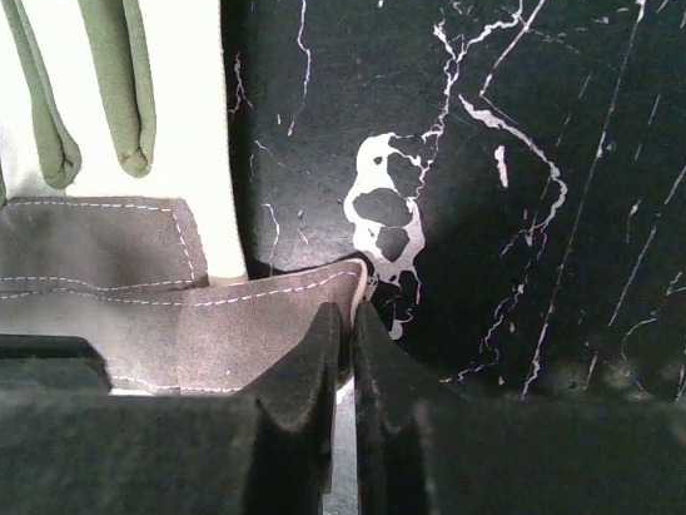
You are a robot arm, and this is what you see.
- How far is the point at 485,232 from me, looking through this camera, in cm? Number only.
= 13.6
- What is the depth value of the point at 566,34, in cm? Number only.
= 11.8
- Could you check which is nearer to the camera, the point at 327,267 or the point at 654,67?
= point at 654,67
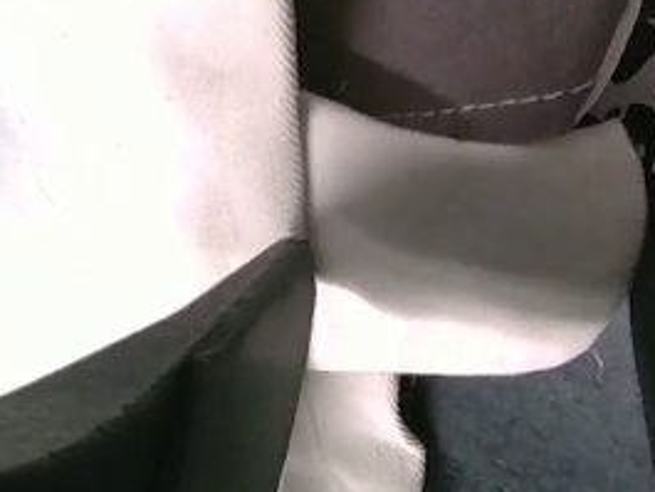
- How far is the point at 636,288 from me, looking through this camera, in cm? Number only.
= 14.5
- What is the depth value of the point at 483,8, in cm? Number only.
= 12.5
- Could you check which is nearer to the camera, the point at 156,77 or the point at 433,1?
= point at 433,1
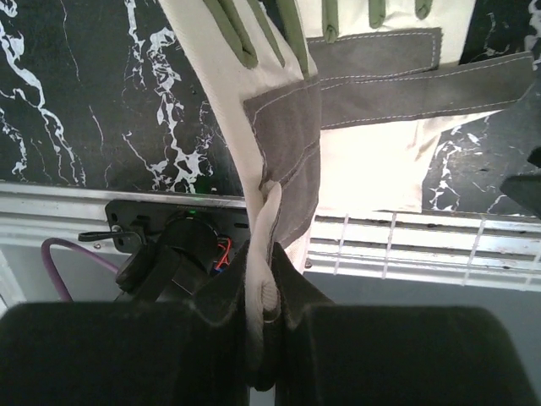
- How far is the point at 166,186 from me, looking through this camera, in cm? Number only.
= 35.7
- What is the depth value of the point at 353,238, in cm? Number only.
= 36.5
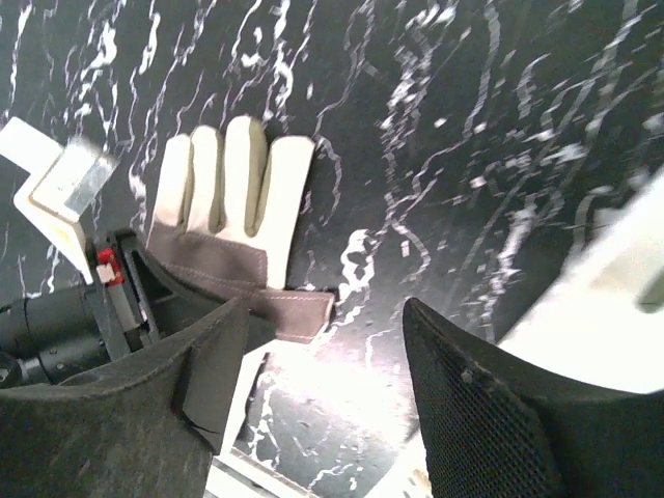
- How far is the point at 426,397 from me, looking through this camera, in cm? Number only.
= 11.6
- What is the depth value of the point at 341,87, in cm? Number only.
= 30.2
